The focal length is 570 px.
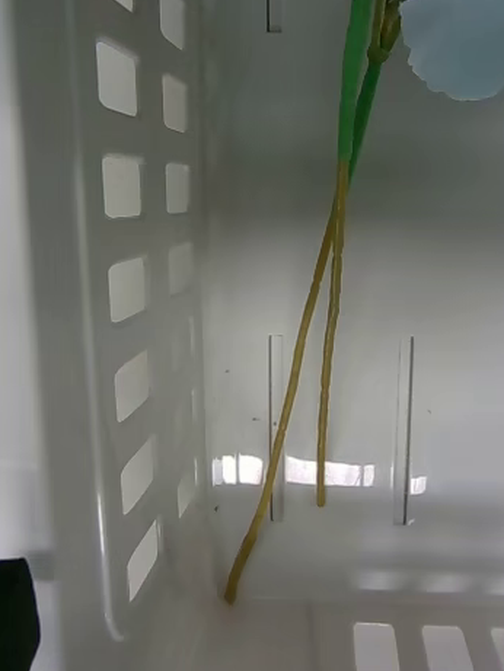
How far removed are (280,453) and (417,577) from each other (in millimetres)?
81

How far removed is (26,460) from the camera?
12.1 centimetres

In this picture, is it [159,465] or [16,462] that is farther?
[159,465]

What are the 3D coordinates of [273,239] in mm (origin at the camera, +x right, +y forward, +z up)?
(8, 207, 35)

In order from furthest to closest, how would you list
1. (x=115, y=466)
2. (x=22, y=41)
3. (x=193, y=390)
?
(x=193, y=390) > (x=115, y=466) > (x=22, y=41)

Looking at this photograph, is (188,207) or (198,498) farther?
(198,498)

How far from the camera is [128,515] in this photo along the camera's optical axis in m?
0.16

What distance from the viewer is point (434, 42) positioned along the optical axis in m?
0.11

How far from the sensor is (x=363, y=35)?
122 mm

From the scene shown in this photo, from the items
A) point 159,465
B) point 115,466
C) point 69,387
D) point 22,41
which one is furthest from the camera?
point 159,465

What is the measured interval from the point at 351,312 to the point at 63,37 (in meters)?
0.13

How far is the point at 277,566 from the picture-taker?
0.784 feet

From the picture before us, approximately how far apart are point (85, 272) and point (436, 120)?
0.13 meters

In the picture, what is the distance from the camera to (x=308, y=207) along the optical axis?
20.3cm

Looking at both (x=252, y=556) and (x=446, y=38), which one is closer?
(x=446, y=38)

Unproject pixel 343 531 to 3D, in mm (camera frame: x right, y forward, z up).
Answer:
(36, 232, -78)

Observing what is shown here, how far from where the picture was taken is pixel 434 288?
0.20 m

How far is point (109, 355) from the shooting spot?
0.14m

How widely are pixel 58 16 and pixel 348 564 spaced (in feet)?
0.70

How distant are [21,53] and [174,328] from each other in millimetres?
101

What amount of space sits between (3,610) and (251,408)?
0.428 ft

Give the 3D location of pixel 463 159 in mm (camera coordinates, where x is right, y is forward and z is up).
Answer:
(74, 191, 62)

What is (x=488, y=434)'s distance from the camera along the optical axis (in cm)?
21.5
